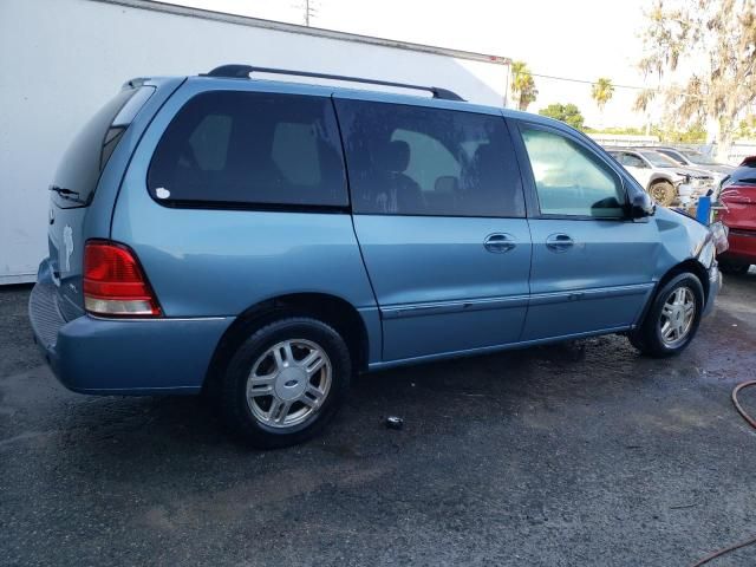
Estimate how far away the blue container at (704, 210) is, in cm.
608.6
